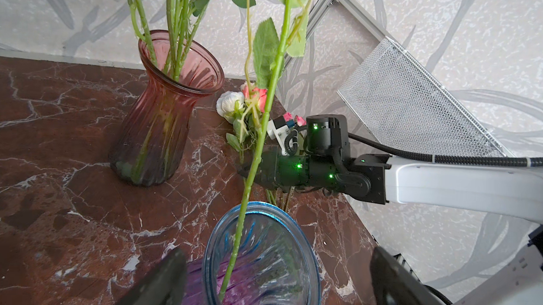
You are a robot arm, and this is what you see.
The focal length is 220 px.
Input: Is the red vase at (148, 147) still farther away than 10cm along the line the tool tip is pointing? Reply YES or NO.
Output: YES
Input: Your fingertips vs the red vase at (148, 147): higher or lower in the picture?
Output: lower
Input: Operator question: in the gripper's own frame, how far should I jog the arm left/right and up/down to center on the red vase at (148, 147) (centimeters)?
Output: 18.7cm left; 6.9cm down
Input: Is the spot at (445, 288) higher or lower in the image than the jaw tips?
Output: lower
